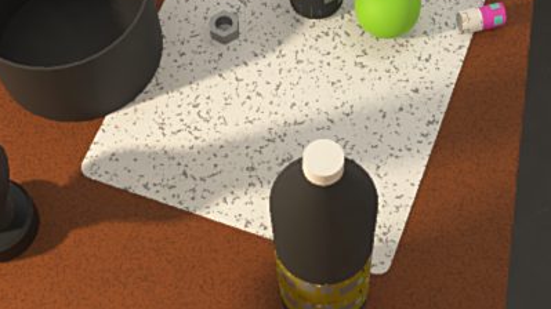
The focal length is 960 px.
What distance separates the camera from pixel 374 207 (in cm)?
75.9

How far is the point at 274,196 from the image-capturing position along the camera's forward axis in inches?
30.06

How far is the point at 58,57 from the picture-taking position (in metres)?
1.12

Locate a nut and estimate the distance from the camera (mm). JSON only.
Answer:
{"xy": [220, 21], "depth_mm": 1124}

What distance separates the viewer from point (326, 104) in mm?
1077

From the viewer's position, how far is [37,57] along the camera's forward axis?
44.02 inches

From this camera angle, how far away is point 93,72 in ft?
3.29

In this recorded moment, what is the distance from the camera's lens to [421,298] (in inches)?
38.21

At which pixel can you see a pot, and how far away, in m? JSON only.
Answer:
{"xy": [50, 10], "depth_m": 1.147}

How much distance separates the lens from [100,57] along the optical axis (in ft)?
3.23
